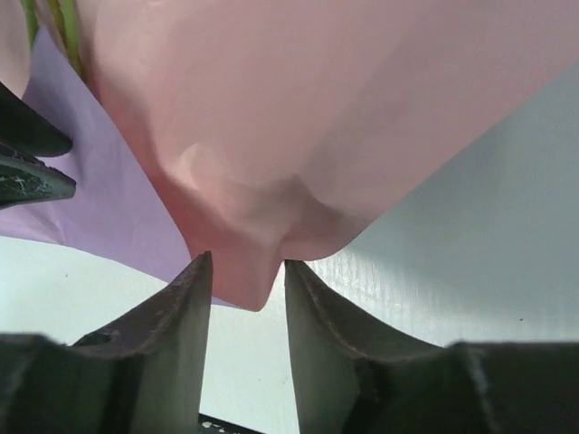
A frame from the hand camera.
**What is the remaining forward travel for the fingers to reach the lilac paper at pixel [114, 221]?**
around 5.2 cm

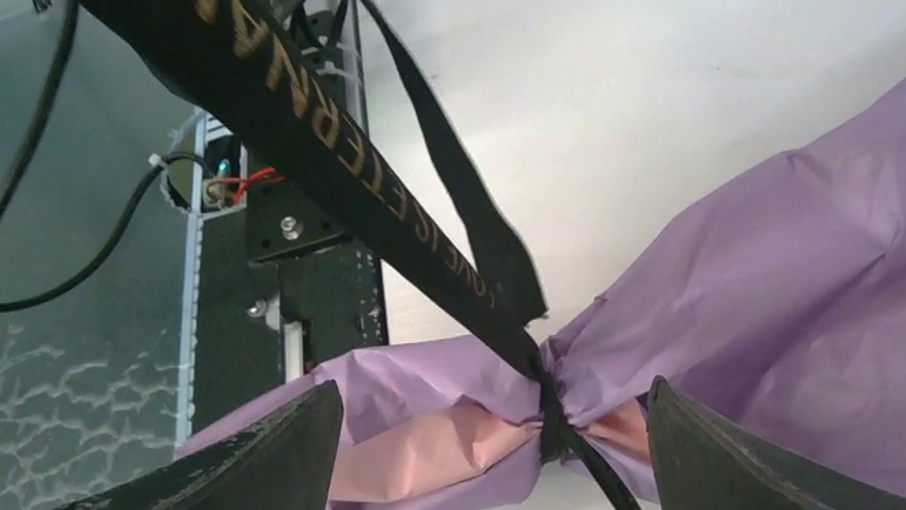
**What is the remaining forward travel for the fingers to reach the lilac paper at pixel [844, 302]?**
around 6.7 cm

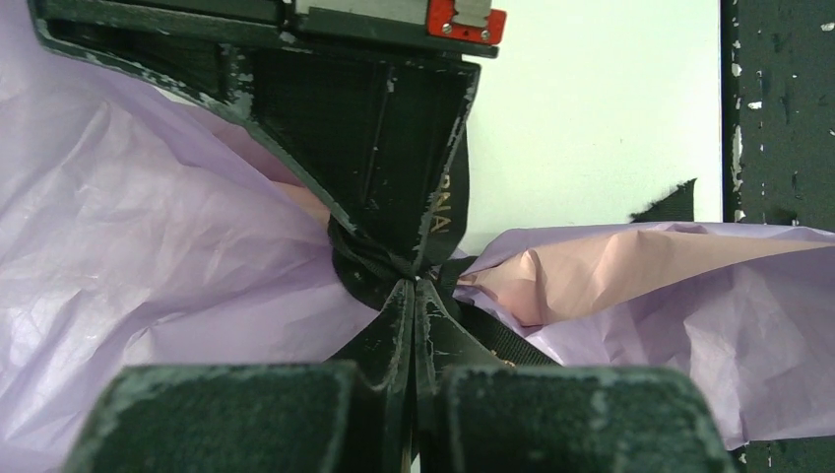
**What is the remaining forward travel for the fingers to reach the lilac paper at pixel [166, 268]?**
around 3.4 cm

